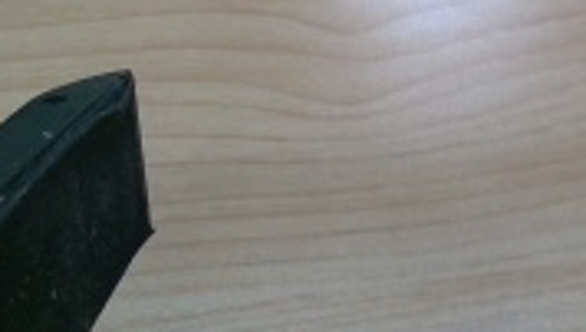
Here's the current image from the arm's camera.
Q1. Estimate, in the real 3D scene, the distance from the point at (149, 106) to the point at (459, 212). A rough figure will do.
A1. About 73 millimeters

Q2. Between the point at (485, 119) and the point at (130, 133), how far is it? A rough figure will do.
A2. About 92 millimeters

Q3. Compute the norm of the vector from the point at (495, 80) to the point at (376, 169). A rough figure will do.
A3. About 40 millimeters

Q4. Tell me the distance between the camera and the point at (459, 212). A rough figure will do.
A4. About 144 millimeters

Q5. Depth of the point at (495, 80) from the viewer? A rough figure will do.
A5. About 167 millimeters

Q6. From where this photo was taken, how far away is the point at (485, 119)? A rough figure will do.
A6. About 159 millimeters

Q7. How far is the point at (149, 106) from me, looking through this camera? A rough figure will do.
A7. About 167 millimeters

